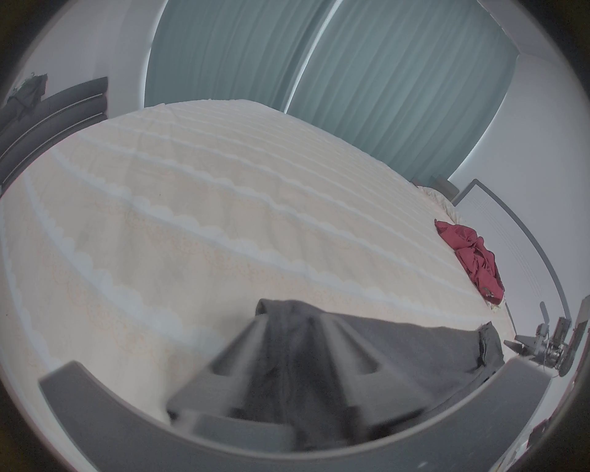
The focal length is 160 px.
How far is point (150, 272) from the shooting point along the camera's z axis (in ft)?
0.28

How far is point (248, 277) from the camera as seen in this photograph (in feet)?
0.38

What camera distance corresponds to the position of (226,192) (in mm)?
170

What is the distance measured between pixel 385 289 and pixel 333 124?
1.41 meters

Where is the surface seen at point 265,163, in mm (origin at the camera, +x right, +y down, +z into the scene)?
(-48, -123, 253)

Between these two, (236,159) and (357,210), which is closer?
(236,159)

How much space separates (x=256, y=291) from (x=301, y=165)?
26.9 cm

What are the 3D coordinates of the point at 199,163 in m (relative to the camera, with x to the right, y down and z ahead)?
(-0.129, -0.099, 0.186)

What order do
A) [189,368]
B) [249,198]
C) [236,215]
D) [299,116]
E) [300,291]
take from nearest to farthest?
[189,368] → [300,291] → [236,215] → [249,198] → [299,116]

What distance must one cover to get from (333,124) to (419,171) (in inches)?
37.59

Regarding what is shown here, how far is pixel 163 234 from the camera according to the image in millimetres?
108

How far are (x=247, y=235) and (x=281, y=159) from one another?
207 mm

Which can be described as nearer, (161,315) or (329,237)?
(161,315)

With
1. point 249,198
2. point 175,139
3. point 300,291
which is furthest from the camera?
point 175,139

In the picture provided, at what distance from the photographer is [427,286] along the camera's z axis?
0.21 metres

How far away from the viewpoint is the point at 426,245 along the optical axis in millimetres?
320

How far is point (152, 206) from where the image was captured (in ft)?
0.39

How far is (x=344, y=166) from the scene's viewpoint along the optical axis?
0.43 metres

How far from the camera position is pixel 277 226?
166 mm

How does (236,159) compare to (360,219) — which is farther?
(360,219)

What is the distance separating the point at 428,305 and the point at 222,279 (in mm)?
272

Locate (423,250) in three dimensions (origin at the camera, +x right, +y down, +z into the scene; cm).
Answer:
(28.7, 3.1, 29.3)

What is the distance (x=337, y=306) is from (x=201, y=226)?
0.14 meters
